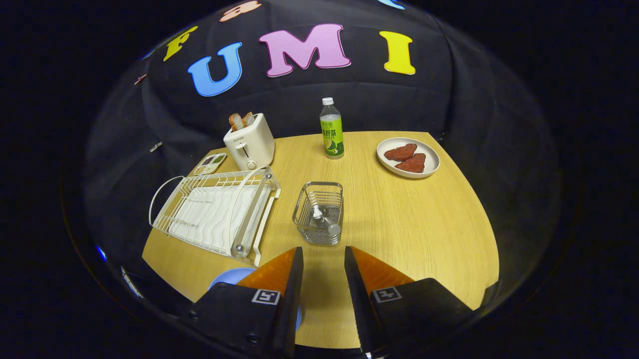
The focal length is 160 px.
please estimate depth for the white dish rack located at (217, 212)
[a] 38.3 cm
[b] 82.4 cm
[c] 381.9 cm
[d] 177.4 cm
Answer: a
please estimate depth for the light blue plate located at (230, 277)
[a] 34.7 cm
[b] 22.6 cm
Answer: b
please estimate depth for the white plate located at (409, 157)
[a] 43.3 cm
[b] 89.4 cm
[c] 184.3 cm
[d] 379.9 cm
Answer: a
